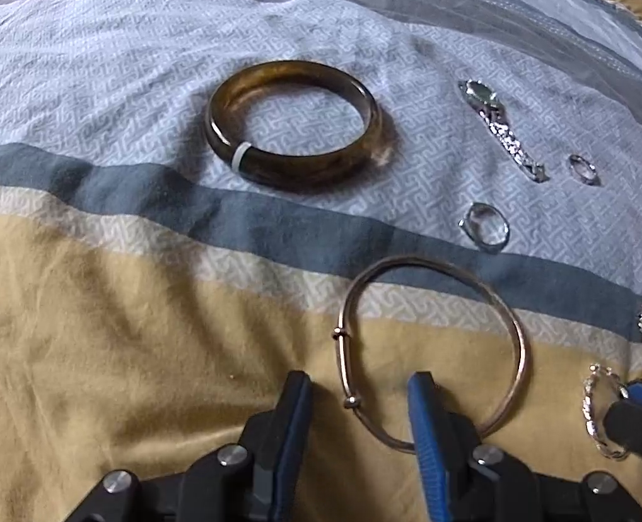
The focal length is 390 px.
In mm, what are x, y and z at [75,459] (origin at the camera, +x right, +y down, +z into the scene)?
(-71, 54, 83)

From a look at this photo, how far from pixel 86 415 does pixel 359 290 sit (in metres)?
0.093

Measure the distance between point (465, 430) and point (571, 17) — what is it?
0.610m

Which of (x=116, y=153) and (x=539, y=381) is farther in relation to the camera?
(x=116, y=153)

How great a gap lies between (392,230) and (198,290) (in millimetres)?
70

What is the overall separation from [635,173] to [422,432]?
0.767ft

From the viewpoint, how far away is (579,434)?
10.3cm

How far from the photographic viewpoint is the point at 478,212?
14.7 centimetres

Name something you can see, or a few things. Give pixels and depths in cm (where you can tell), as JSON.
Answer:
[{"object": "sliding clasp", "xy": [518, 355], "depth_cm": 11.8}, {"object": "metal band", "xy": [499, 124]}, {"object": "striped quilt", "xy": [51, 298], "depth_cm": 10.3}, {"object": "thick brown polished stone bangle", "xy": [297, 130]}]

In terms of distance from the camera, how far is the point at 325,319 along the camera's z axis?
4.69 inches

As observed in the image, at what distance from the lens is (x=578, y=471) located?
0.095m

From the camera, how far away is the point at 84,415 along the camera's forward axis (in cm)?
8.8

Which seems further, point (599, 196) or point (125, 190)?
point (599, 196)

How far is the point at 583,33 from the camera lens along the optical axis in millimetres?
366

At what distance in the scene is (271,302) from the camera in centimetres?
12.0

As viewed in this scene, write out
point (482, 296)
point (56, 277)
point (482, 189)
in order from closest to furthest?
point (56, 277)
point (482, 296)
point (482, 189)

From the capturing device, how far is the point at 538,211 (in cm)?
15.2

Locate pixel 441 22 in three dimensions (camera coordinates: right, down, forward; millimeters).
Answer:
(85, -182, 242)
